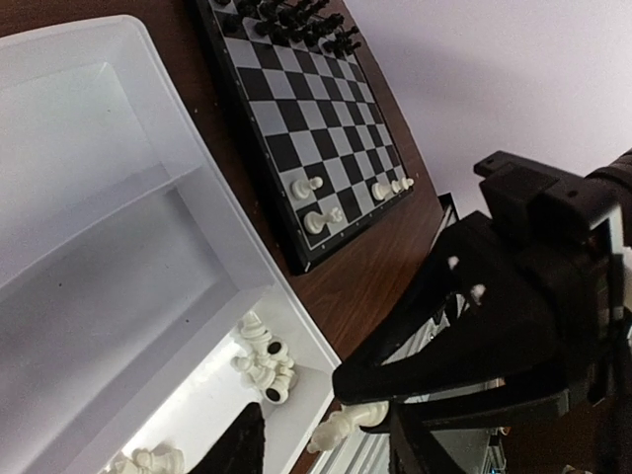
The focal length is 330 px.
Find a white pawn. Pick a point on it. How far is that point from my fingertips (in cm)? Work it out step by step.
Where the fingertips would meet: at (328, 418), depth ≈ 9.3 cm
White pawn: at (303, 188), depth ≈ 25.8 cm
Forward = object depth − fingertip depth = 25.8 − 9.3 = 16.5 cm
Right of the fingertips ≈ -1.8 cm
Down from the fingertips ≈ -9.9 cm
Total distance = √(forward² + right² + down²) = √(16.5² + (-1.8)² + (-9.9)²) = 19.3 cm
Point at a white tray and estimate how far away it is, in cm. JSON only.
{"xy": [134, 261], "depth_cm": 16.1}
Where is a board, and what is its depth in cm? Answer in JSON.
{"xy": [301, 106], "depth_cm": 29.3}
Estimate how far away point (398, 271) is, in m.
0.408
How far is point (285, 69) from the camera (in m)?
0.287
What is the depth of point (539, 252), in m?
0.081
